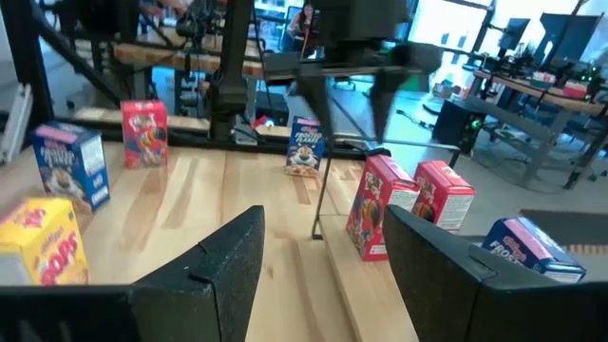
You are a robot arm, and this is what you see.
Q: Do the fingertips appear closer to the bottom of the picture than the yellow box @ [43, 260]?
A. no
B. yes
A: A
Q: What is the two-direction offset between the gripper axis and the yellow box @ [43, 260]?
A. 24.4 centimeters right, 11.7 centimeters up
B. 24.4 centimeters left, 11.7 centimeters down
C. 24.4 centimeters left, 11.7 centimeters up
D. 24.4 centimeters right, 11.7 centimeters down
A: B
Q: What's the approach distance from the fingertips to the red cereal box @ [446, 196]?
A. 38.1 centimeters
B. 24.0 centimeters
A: B
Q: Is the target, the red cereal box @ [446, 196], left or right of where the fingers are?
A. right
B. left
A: A
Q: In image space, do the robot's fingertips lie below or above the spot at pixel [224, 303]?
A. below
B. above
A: B
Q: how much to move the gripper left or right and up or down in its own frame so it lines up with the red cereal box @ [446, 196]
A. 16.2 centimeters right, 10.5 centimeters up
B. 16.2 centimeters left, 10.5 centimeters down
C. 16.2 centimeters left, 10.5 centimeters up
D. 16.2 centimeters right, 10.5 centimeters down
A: D
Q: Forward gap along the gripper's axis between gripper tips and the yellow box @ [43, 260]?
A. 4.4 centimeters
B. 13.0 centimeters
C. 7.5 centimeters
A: B
